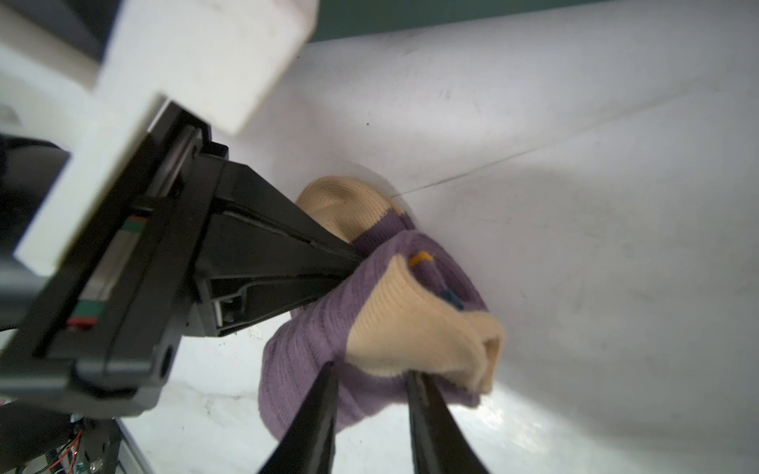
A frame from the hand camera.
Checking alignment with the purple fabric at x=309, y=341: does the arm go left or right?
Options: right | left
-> left
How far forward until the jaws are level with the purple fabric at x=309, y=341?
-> 0.008 m
